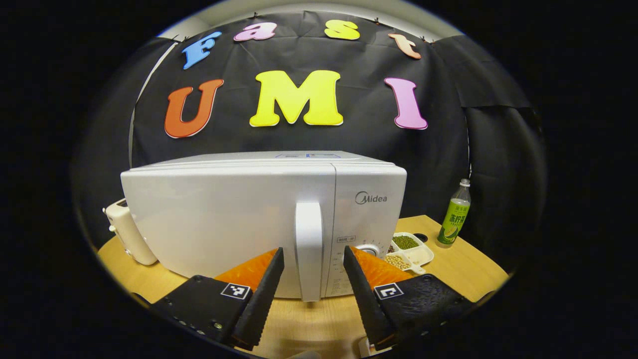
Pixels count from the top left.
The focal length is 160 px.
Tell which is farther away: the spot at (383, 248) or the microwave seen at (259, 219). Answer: The farther one is the spot at (383, 248).
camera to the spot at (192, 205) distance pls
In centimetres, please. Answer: About 12.8 centimetres from the camera.
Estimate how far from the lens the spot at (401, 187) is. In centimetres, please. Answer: Close to 14.1 centimetres.
